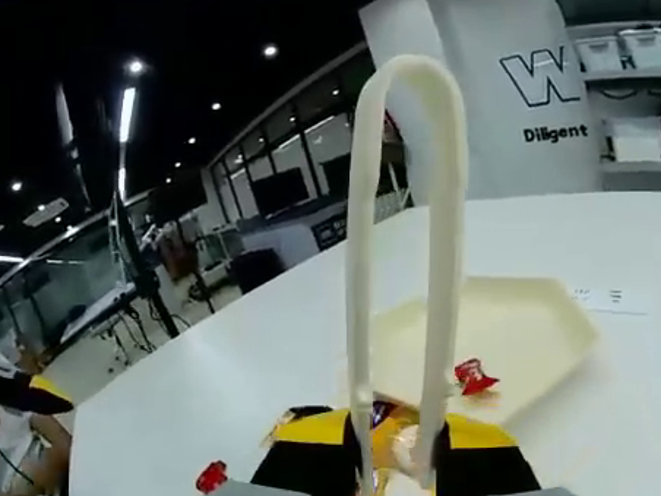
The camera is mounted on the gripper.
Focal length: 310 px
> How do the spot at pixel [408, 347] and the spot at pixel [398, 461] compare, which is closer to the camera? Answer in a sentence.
I'd say the spot at pixel [398, 461].
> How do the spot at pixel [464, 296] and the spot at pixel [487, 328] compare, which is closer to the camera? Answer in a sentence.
I'd say the spot at pixel [487, 328].
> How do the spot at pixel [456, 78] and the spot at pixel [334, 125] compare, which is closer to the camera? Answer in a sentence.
I'd say the spot at pixel [456, 78].
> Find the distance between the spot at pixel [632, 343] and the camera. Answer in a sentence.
The camera is 0.158 meters from the spot at pixel [632, 343].
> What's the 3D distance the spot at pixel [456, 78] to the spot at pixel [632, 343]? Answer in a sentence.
They're about 2.507 meters apart.
